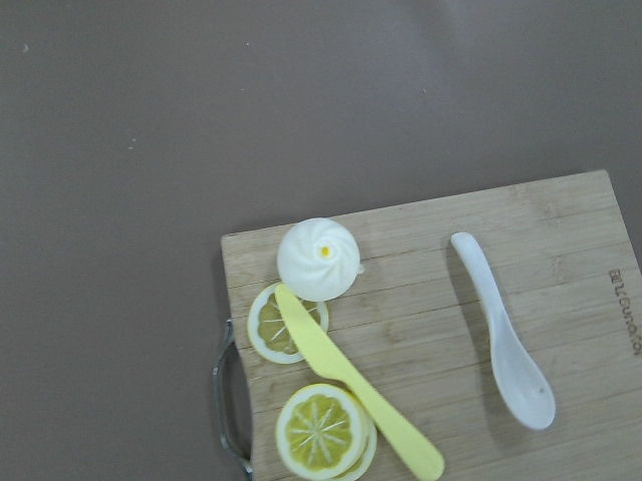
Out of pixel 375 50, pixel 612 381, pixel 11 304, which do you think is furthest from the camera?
pixel 375 50

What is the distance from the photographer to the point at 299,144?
38.4cm

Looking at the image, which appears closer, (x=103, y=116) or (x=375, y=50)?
(x=103, y=116)

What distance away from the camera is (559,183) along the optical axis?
0.391 meters

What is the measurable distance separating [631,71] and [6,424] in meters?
0.593

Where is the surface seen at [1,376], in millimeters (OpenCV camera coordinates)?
(-222, 92, 321)

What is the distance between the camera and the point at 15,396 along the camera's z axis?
31.9cm

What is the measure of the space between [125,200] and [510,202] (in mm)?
306

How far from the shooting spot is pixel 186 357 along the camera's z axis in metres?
0.337

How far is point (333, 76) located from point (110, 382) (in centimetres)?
29.8

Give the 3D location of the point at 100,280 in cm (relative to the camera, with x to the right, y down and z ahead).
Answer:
(-16.2, 2.7, 34.3)

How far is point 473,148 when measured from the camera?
1.314ft

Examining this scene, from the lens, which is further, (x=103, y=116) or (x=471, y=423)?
(x=103, y=116)

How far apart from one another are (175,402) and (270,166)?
0.627 ft

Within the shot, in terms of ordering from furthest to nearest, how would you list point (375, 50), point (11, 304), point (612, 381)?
point (375, 50) > point (612, 381) > point (11, 304)

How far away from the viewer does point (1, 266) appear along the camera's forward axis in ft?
1.108

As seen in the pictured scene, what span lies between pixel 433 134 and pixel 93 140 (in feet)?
0.909

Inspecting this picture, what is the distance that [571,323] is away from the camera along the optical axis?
1.203ft

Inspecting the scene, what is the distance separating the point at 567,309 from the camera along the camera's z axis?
1.210 feet

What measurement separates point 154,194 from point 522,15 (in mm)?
371

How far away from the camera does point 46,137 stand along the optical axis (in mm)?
363

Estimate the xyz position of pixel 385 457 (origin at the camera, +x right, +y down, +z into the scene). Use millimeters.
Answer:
(45, 149, 325)
